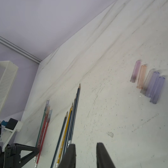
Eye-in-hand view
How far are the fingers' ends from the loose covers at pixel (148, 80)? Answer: 7.1 in
